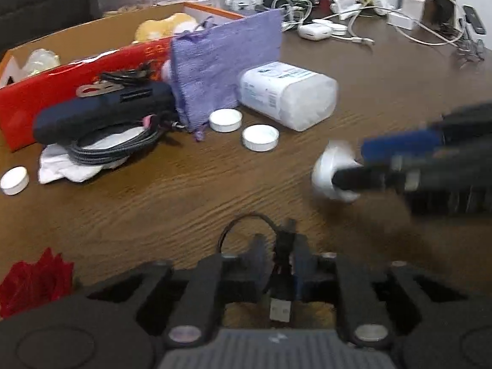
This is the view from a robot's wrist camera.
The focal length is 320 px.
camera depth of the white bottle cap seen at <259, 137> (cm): 27
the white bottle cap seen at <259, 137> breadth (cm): 3
